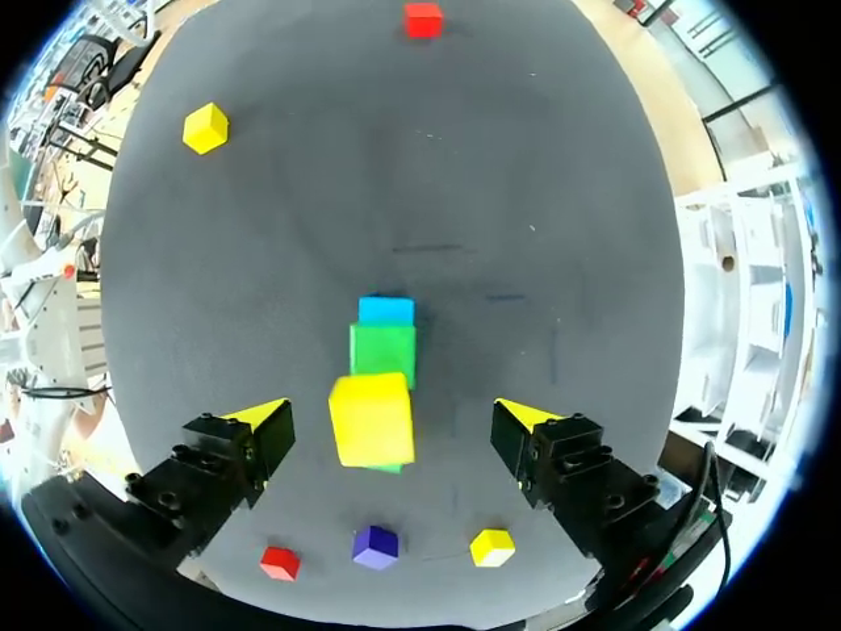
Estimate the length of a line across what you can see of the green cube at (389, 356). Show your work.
True span ≈ 2.9 cm
Endpoints: (351, 355), (415, 357)
Span in the image = √((415 - 351)² + (357 - 355)²) = 64 px
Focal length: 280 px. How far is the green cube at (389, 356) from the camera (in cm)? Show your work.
Distance from the camera = focal length · true span / span in the image = 280 · 2.9 / 64 = 12.7 cm
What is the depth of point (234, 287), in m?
0.179
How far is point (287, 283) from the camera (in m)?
0.180
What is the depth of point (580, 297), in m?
0.186
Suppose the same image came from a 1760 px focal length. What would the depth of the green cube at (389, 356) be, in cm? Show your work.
Distance from the camera = focal length · true span / span in the image = 1760 · 2.9 / 64 = 79.8 cm
